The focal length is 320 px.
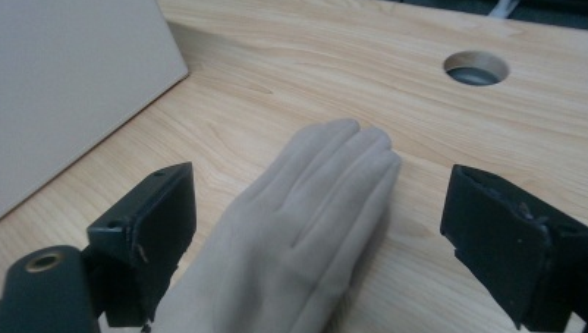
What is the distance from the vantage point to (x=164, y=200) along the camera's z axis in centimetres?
7.7

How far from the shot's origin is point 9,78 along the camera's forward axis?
205mm

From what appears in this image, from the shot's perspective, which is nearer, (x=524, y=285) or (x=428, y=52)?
(x=524, y=285)

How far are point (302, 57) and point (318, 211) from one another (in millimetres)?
196

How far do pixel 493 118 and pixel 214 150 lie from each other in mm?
210

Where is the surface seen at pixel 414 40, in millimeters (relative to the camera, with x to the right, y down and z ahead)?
(116, -121, 308)

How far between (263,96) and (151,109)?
4.19 inches

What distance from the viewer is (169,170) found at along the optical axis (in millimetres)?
89

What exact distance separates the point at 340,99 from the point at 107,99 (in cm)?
19.6

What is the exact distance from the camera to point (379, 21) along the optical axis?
0.340 meters

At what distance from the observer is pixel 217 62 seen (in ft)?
1.081

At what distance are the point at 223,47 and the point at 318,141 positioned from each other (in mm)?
209

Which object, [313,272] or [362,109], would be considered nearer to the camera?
[313,272]

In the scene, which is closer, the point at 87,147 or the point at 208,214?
the point at 208,214

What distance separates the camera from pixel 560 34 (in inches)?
11.14

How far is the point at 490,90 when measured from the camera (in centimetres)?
25.3

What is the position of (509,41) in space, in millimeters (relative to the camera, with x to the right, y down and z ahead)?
(193, -112, 288)

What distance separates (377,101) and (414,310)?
0.161 meters

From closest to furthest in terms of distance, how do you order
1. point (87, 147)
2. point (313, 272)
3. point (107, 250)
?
point (107, 250) < point (313, 272) < point (87, 147)

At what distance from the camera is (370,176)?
0.577 feet

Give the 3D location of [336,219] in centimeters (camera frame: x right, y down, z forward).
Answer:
(2.2, 2.7, 16.6)

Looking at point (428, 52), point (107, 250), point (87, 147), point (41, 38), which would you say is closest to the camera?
point (107, 250)

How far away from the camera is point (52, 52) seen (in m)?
0.218
